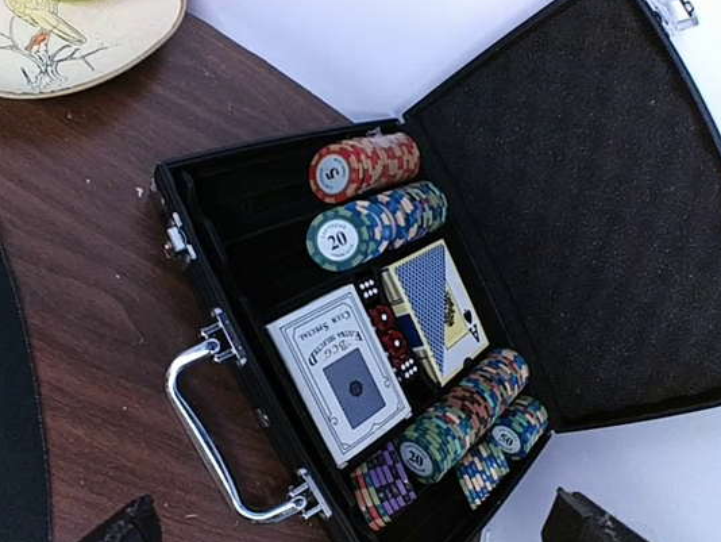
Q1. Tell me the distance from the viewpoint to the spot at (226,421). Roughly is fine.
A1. 235 millimeters

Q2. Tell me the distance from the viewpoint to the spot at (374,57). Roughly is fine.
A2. 329 millimeters

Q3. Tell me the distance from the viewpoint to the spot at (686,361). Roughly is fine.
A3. 269 millimeters

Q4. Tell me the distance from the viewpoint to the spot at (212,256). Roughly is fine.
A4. 225 millimeters

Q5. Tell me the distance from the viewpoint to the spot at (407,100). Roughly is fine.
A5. 355 millimeters

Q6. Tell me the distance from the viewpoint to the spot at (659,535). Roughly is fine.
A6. 254 millimeters

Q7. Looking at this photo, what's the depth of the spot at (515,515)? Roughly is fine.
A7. 357 millimeters

